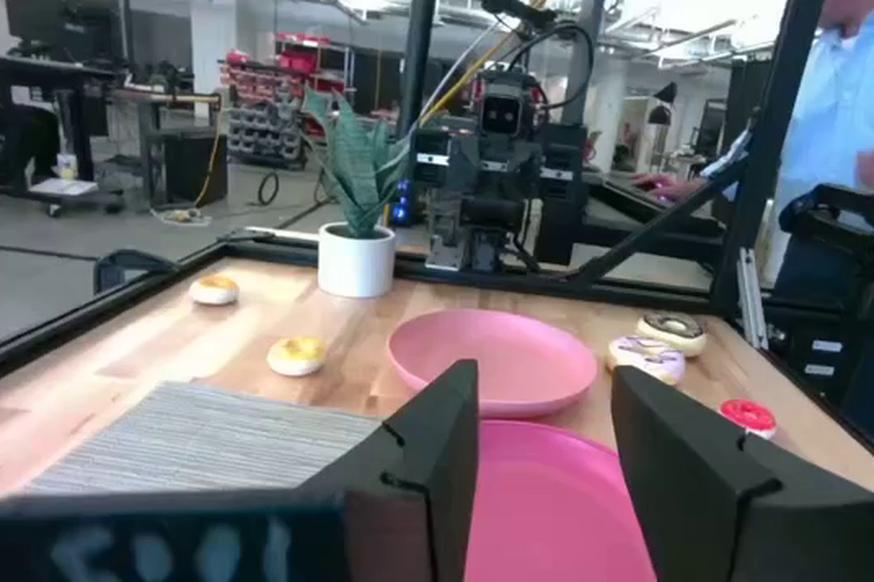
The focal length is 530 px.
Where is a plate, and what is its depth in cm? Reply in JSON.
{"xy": [538, 367], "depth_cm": 57.9}
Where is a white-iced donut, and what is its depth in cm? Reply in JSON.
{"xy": [643, 352], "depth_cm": 62.3}
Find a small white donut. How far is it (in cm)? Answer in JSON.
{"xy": [212, 289], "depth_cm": 62.8}
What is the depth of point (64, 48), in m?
3.909
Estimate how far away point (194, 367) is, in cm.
48.3
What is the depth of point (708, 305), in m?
0.868
